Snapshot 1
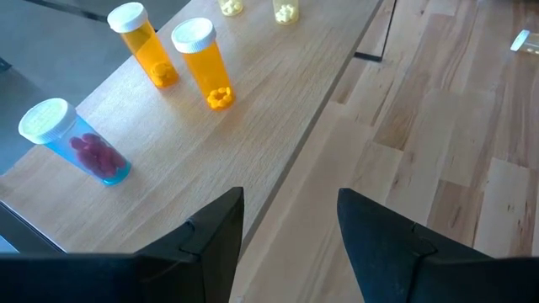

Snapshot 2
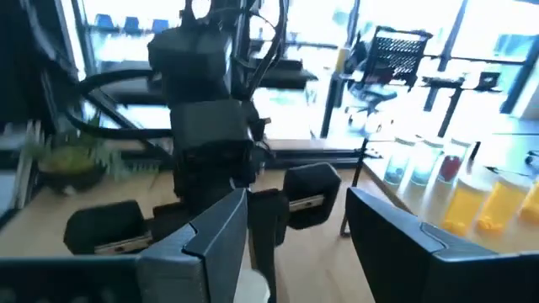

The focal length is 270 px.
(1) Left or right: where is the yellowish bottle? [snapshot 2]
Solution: Right
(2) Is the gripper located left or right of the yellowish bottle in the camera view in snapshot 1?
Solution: Right
